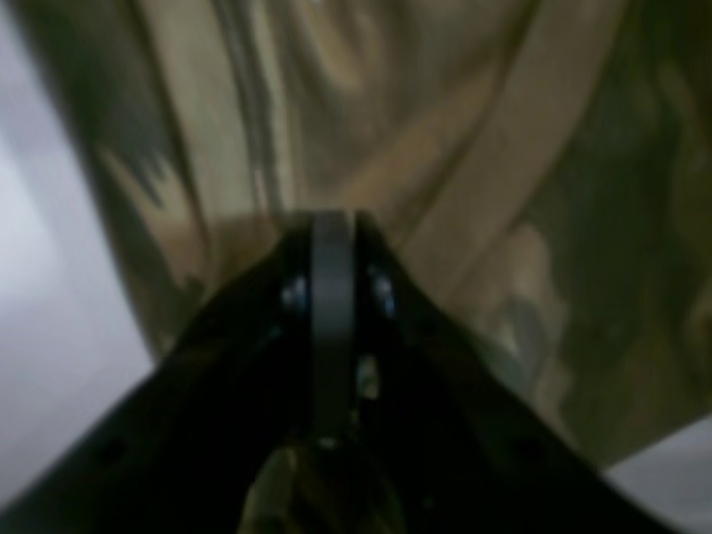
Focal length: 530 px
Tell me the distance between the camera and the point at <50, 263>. It's about 10.9 cm away.
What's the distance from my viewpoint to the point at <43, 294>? Around 10.8 cm.
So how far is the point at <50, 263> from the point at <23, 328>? Around 1.5 cm, point to point.
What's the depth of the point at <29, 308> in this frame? It's roughly 10.7 cm from the lens.
